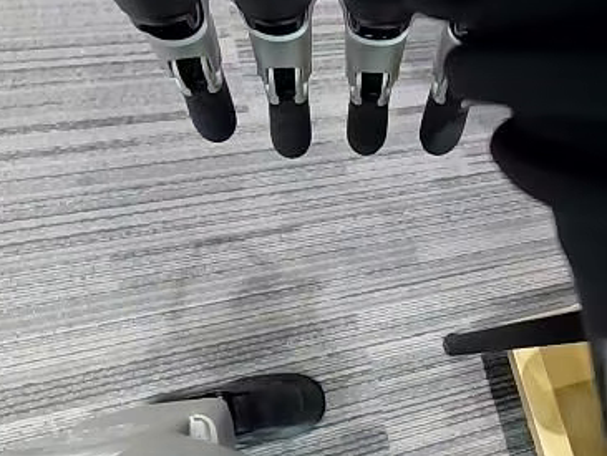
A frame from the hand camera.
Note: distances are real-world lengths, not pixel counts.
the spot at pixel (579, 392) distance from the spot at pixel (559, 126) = 0.52 metres
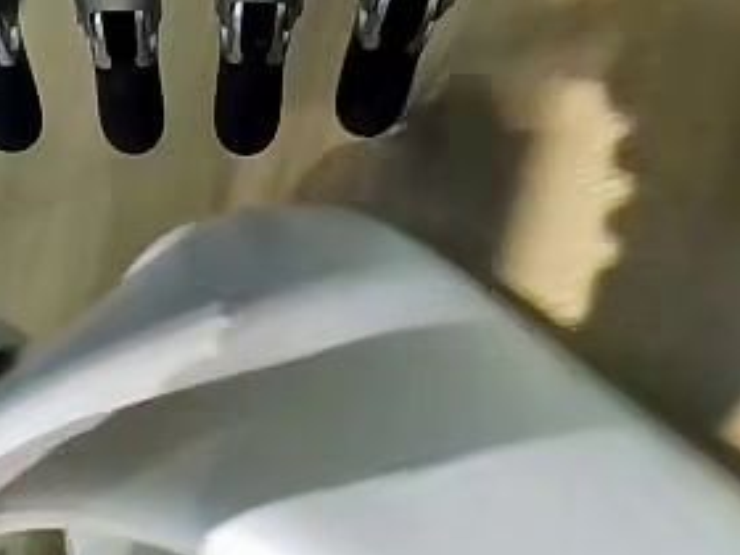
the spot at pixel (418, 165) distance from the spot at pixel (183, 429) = 0.11 metres
